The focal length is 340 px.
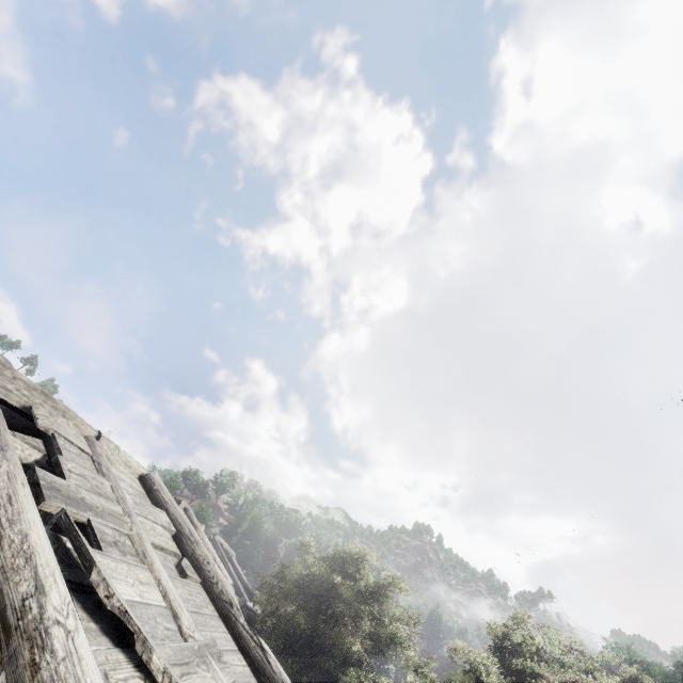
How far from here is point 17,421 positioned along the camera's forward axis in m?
6.96

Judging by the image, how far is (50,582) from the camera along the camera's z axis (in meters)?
2.85

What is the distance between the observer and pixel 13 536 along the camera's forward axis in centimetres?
302

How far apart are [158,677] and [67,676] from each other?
1.13 meters

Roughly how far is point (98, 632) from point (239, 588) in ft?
85.4

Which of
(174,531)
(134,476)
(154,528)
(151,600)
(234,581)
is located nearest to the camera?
(151,600)

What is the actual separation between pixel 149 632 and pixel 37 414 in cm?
374

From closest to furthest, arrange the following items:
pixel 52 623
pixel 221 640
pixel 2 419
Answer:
pixel 52 623 < pixel 2 419 < pixel 221 640

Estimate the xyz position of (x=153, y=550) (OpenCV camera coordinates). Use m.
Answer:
(-2.94, 3.26, 5.34)

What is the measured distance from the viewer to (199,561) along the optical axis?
682 cm

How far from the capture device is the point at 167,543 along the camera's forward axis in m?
6.33

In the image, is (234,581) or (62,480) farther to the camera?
(234,581)

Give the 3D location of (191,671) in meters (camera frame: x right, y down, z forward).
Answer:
(-1.68, 3.71, 3.83)

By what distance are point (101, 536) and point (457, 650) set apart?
11098 millimetres

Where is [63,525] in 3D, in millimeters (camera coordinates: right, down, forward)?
(-2827, 1872, 3473)

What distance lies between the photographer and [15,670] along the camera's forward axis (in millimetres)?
2332

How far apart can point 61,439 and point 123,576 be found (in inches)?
104

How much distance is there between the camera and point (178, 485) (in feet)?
142

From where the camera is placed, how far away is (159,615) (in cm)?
431

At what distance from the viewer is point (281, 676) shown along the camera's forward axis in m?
5.69

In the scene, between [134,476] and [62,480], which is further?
[134,476]

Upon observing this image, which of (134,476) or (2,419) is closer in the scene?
(2,419)

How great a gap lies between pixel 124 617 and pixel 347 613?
15.1 meters
